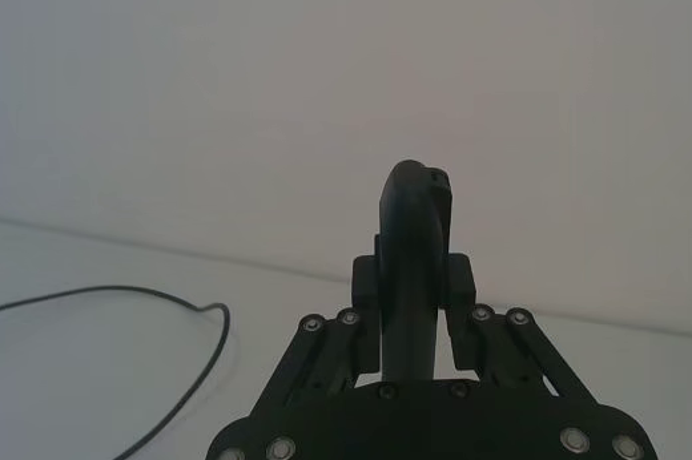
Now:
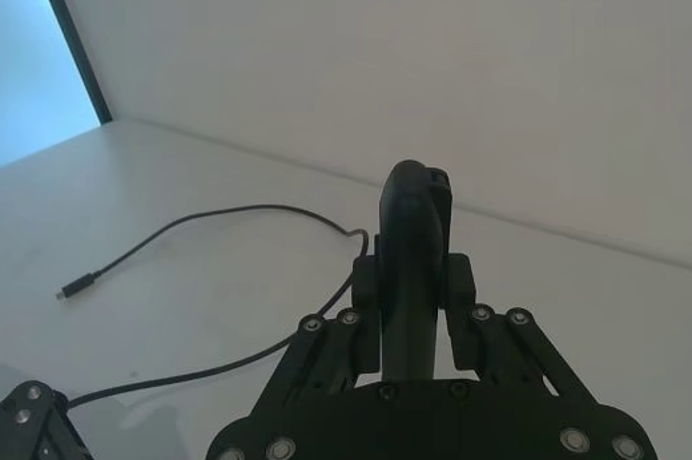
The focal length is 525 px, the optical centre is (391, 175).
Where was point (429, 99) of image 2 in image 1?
[286, 166]
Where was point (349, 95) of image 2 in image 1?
[203, 166]
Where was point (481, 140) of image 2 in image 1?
[338, 205]
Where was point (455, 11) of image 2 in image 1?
[310, 81]
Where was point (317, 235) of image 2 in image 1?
[167, 315]
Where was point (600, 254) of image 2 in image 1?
hidden
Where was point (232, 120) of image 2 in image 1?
[67, 199]
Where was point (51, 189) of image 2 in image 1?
out of view
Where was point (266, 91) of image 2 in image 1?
[110, 165]
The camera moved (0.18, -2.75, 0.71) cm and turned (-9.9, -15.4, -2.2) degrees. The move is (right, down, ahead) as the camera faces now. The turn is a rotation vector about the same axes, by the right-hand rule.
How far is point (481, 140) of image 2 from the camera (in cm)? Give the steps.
In image 1: (338, 205)
Lens distortion: small
Without the rotation = (338, 205) rotated by (9.9, 15.4, 2.2) degrees = (481, 114)
Parallax in y = 114 − 140 = -26 px
Pixels from centre = 114 − 175 = -61 px
Depth = (focal length × move down − pixels from centre × move ahead) / parallax = (525 × (-2.75) − (-61) × 0.71) / (-26) = (-1443.75 − (-43.31)) / (-26) = -1400.44 / (-26) = 53.9 cm
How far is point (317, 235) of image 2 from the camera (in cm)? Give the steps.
In image 1: (167, 315)
Lens distortion: small
Without the rotation = (167, 315) rotated by (9.9, 15.4, 2.2) degrees = (321, 209)
Parallax in y = 209 − 235 = -26 px
Pixels from centre = 209 − 175 = 34 px
Depth = (focal length × move down − pixels from centre × move ahead) / parallax = (525 × (-2.75) − 34 × 0.71) / (-26) = (-1443.75 − 24.14) / (-26) = -1467.89 / (-26) = 56.5 cm
